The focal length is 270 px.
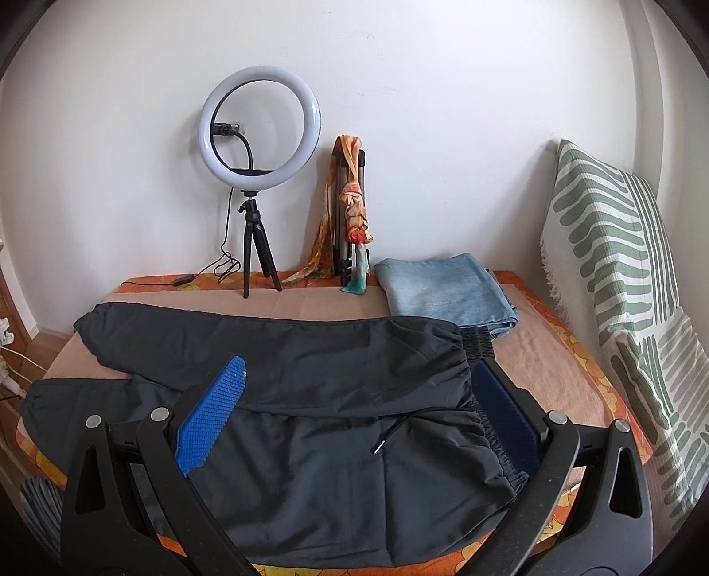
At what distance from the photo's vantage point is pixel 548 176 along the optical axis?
58.1 centimetres

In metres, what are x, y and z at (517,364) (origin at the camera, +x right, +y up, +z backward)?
(0.280, -0.149, -0.400)

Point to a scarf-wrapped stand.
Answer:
(353, 207)

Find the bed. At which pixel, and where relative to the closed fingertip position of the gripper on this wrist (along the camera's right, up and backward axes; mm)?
[554,367], offset (359, -125, -254)

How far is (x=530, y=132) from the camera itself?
1.710 feet

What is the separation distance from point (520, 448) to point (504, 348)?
44.1cm

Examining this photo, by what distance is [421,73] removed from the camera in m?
0.457

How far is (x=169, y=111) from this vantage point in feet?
1.442

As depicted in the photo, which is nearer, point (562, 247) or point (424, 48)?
point (424, 48)

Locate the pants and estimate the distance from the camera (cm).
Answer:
(310, 425), 30.2 cm

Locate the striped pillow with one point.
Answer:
(621, 274)

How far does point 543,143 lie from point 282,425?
2.743 ft

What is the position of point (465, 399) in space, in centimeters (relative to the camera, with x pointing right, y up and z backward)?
(14.3, -15.9, -31.7)

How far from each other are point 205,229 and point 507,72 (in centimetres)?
84.7

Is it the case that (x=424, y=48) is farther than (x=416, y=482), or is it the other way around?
(x=424, y=48)

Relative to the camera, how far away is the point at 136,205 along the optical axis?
0.541m

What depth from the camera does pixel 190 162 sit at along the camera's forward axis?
20.27 inches

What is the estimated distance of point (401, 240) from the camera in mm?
655

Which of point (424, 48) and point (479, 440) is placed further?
point (424, 48)

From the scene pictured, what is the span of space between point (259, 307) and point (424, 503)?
0.457 m

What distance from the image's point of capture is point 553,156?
55.0 centimetres
